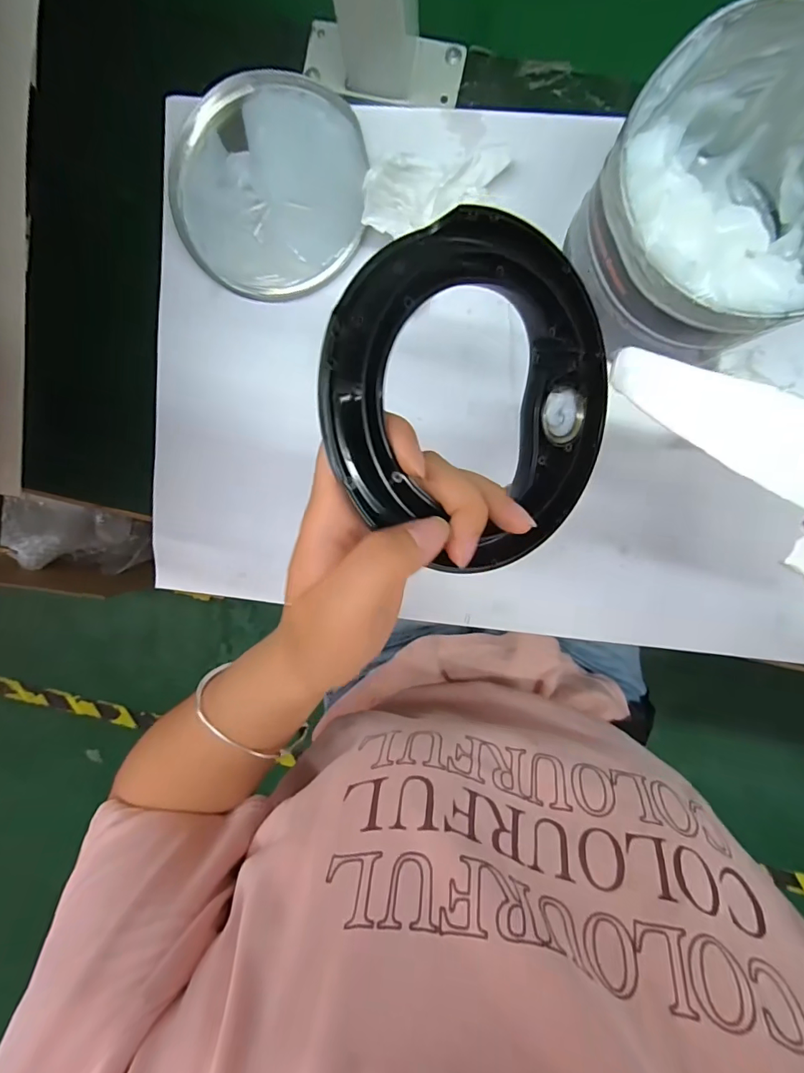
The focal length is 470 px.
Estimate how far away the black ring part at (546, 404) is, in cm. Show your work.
Edges: (461, 205), (461, 572)
Actual size ≈ 14.5 cm
Size in pixels = 572 - 205 = 367 px
Depth = focal length * actual size / size in pixels = 470 * 14.5 / 367 = 18.6 cm
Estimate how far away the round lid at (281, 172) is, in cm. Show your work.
Edges: (268, 68), (268, 301)
Actual size ≈ 15.1 cm
Size in pixels = 301 - 68 = 233 px
Depth = focal length * actual size / size in pixels = 470 * 15.1 / 233 = 30.5 cm
